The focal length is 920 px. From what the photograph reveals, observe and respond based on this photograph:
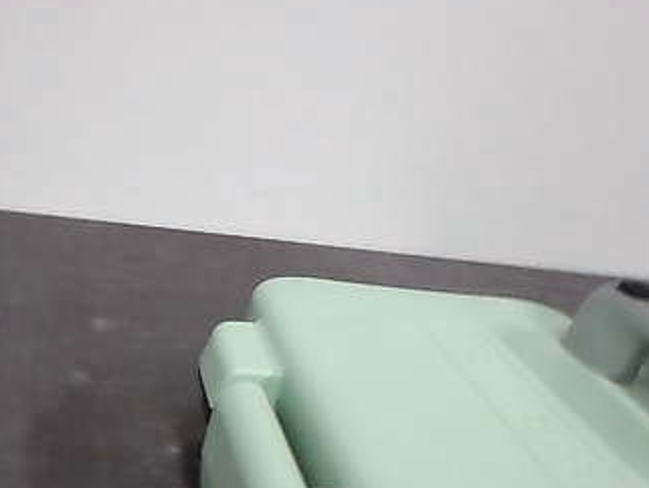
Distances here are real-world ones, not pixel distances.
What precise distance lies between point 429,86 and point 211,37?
182mm

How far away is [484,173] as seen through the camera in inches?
31.64

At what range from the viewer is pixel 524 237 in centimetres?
83.7

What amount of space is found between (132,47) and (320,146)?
16.7 centimetres

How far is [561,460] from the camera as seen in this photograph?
1.022 feet

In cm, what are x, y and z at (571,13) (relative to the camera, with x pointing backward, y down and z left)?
(-77.3, -18.3, -19.6)

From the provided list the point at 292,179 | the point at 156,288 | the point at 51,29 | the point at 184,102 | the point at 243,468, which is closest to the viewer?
the point at 243,468

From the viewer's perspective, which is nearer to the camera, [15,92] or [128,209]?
[15,92]

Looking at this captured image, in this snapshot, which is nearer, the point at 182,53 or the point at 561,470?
the point at 561,470

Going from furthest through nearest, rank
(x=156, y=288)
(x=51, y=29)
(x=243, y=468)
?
(x=51, y=29) > (x=156, y=288) > (x=243, y=468)

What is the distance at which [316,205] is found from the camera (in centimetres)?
77.1

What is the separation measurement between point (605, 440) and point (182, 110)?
466mm

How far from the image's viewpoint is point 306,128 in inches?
29.38

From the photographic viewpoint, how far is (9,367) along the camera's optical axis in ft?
1.531

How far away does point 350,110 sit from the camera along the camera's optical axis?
75.1 centimetres

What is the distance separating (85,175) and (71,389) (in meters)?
0.285

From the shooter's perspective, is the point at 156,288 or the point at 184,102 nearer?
the point at 156,288

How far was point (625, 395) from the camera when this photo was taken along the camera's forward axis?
37.9cm

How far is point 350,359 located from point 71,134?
413 mm

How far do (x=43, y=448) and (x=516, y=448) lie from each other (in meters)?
0.214

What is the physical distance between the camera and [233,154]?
736 millimetres

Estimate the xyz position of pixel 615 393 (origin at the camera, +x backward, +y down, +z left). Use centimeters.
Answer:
(-38.0, 6.2, -11.9)

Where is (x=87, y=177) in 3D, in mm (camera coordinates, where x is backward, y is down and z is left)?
(-708, -52, 183)
